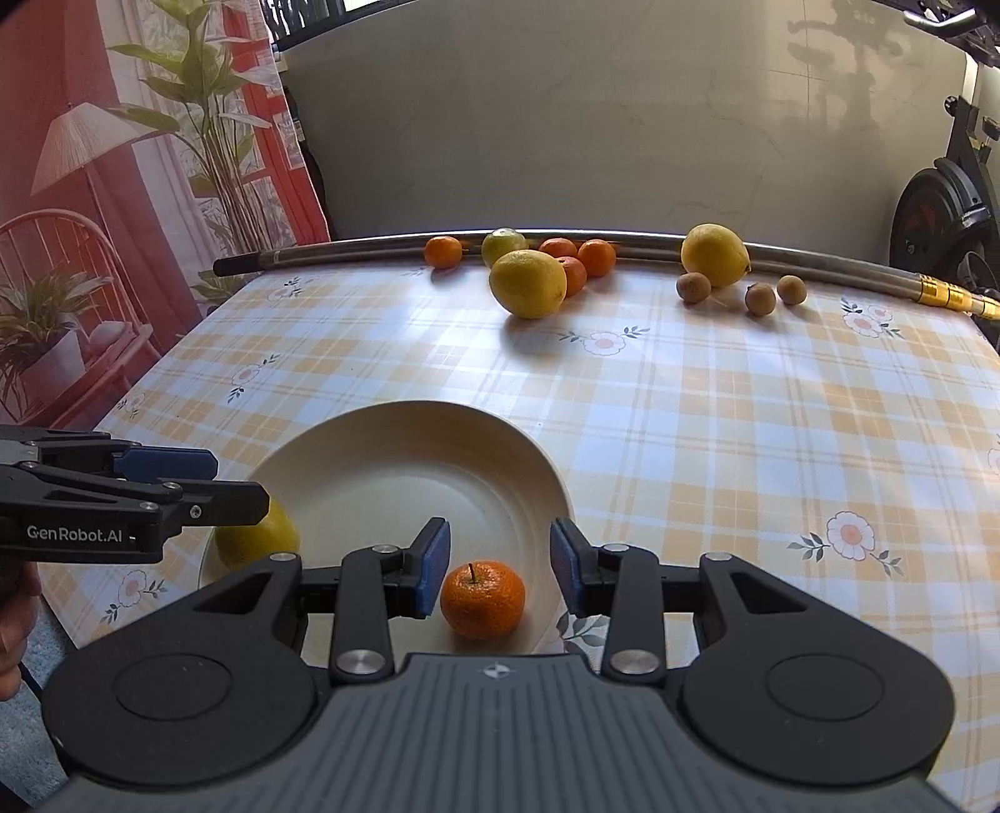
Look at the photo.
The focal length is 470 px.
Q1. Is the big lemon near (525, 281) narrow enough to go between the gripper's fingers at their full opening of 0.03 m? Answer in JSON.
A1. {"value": false}

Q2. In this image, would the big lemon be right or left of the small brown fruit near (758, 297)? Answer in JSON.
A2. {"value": "left"}

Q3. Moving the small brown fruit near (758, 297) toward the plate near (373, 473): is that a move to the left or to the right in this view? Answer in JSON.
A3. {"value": "left"}

